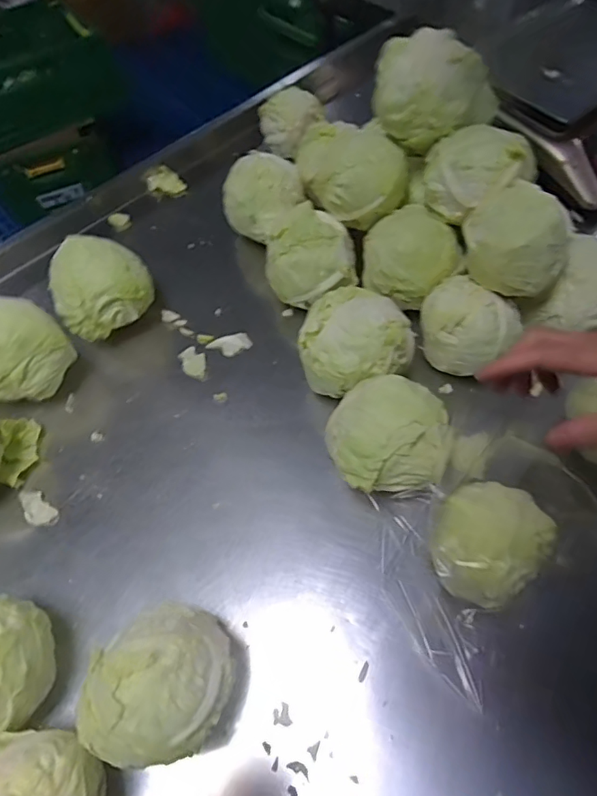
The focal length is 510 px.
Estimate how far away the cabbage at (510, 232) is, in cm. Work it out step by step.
Edges: (517, 180), (517, 298)
Real size ≈ 13.2 cm
Apparent size = 298 − 180 = 118 px
Depth = focal length × real size / apparent size = 510 × 13.2 / 118 = 57.1 cm
